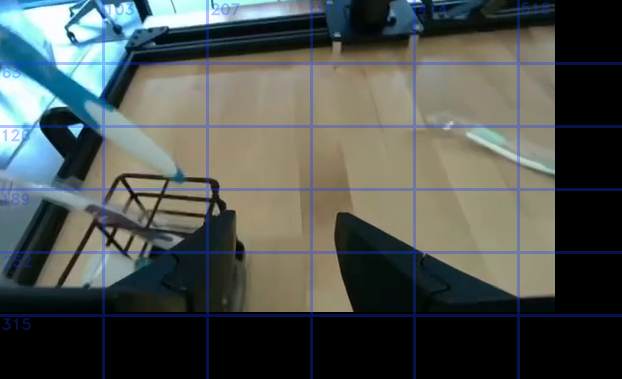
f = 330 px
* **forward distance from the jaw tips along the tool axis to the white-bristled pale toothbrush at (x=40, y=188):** 0.060 metres
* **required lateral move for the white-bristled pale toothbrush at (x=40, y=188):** Left
